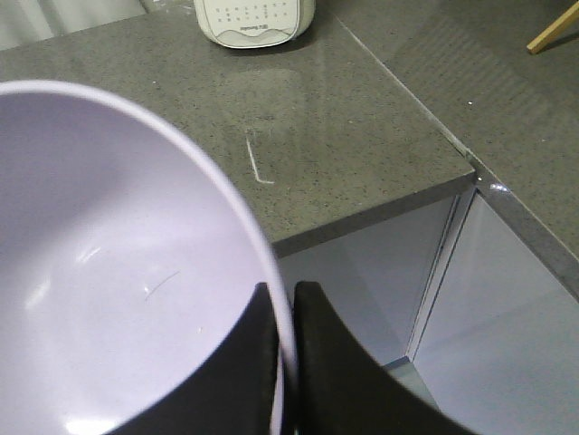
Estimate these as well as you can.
Question: Depth of the spot at x=44, y=123 from the viewer (cm)?
Answer: 12.5 cm

Question: Depth of the spot at x=301, y=347 from the viewer (cm)?
Answer: 8.9 cm

Question: Depth of the spot at x=413, y=23 from the viewer (cm)?
Answer: 79.1 cm

Question: Depth of the spot at x=523, y=44 from the viewer (cm)?
Answer: 71.6 cm

Question: Depth of the spot at x=357, y=81 from the viewer (cm)?
Answer: 69.4 cm

